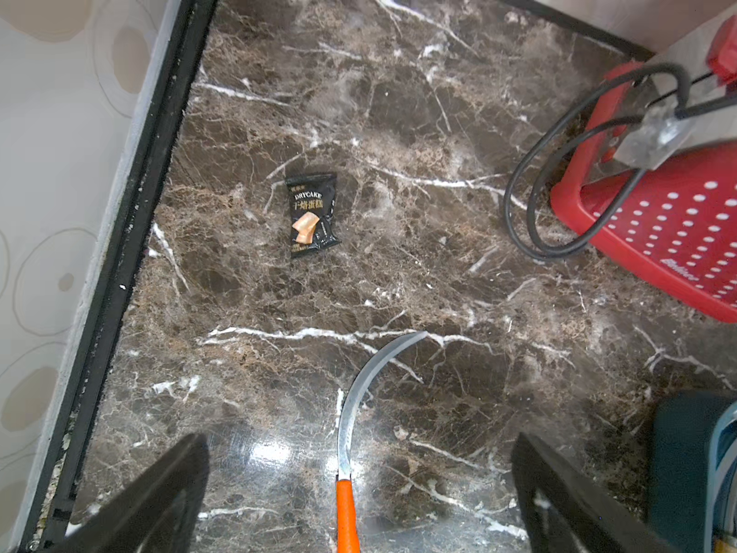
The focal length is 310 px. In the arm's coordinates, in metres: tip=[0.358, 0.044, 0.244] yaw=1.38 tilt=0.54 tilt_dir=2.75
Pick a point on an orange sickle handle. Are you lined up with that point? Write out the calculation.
Orange sickle handle: pixel (347, 534)
Spot straight below the gripper: (335, 341)
Gap right in the picture ≈ 0.011 m
Gap up in the picture ≈ -0.180 m
Picture right, in the arm's axes = (cos(yaw), sin(yaw)) = (cos(1.38), sin(1.38)) = (0.190, 0.982)
Picture up, in the arm's axes = (-sin(yaw), cos(yaw)) = (-0.982, 0.190)
Move = gap right * picture right + gap up * picture up = 0.011 * (0.190, 0.982) + (-0.180) * (-0.982, 0.190) = (0.179, -0.023) m
Goal = tip + move = (0.358, 0.044) + (0.179, -0.023) = (0.537, 0.021) m
Length of the move = sqrt(0.179^2 + (-0.023)^2) = 0.180 m
Lined up (within 0.02 m)? 0.180 >= 0.02, so no
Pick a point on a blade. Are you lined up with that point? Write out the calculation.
Blade: pixel (402, 342)
Spot straight below the gripper: (335, 341)
Gap right in the picture ≈ 0.073 m
Gap up in the picture ≈ -0.003 m
Picture right, in the arm's axes = (cos(yaw), sin(yaw)) = (cos(1.38), sin(1.38)) = (0.190, 0.982)
Picture up, in the arm's axes = (-sin(yaw), cos(yaw)) = (-0.982, 0.190)
Move = gap right * picture right + gap up * picture up = 0.073 * (0.190, 0.982) + (-0.003) * (-0.982, 0.190) = (0.017, 0.071) m
Goal = tip + move = (0.358, 0.044) + (0.017, 0.071) = (0.375, 0.115) m
Length of the move = sqrt(0.017^2 + 0.071^2) = 0.073 m
Lined up (within 0.02 m)? 0.073 >= 0.02, so no
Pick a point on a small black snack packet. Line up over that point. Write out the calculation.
Small black snack packet: pixel (313, 189)
Spot straight below the gripper: (335, 341)
Gap right in the picture ≈ -0.022 m
Gap up in the picture ≈ 0.144 m
Picture right, in the arm's axes = (cos(yaw), sin(yaw)) = (cos(1.38), sin(1.38)) = (0.190, 0.982)
Picture up, in the arm's axes = (-sin(yaw), cos(yaw)) = (-0.982, 0.190)
Move = gap right * picture right + gap up * picture up = -0.022 * (0.190, 0.982) + 0.144 * (-0.982, 0.190) = (-0.146, 0.006) m
Goal = tip + move = (0.358, 0.044) + (-0.146, 0.006) = (0.212, 0.050) m
Length of the move = sqrt((-0.146)^2 + 0.006^2) = 0.146 m
Lined up before moving (within 0.02 m)? 0.146 >= 0.02, so no
